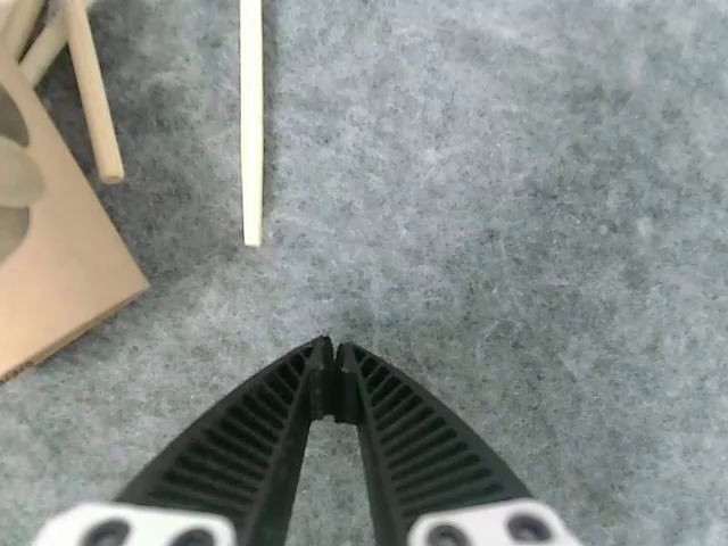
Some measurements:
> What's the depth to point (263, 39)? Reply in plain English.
The depth at point (263, 39) is 158 millimetres.
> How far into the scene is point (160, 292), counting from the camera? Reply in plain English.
The estimated depth of point (160, 292) from the camera is 148 millimetres.
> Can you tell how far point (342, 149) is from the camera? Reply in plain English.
The depth at point (342, 149) is 157 millimetres.
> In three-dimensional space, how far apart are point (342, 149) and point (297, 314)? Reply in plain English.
A straight line from point (342, 149) to point (297, 314) would be 52 millimetres long.
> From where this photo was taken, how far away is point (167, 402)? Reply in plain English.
From the lens, point (167, 402) is about 145 millimetres away.
